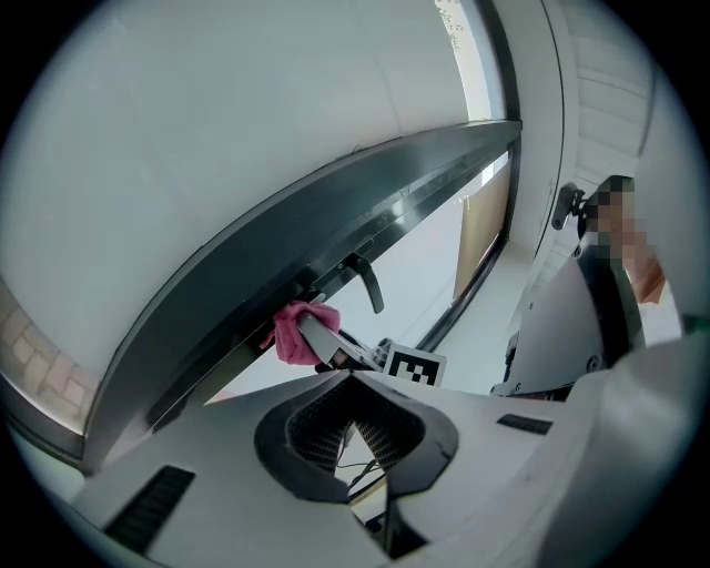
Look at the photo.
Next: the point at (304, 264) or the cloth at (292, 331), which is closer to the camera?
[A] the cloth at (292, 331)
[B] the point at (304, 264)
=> B
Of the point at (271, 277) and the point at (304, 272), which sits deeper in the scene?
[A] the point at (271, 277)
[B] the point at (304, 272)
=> B
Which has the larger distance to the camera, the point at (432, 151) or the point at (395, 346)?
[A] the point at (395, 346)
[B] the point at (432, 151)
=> B
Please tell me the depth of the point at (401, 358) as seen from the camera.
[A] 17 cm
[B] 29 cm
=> A
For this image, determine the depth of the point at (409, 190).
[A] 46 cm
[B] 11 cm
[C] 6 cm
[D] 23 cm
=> D
